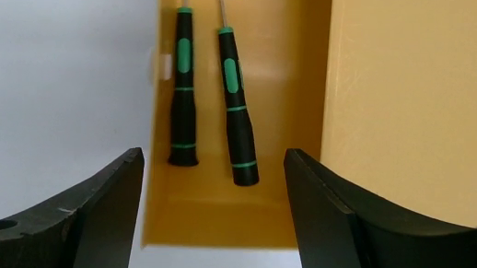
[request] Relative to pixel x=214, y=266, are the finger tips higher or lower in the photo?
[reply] higher
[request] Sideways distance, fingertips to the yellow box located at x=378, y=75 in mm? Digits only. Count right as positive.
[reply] +78
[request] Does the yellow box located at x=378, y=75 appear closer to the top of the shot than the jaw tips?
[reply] yes
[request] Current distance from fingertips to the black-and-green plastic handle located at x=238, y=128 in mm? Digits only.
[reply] 74
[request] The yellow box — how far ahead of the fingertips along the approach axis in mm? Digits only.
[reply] 39
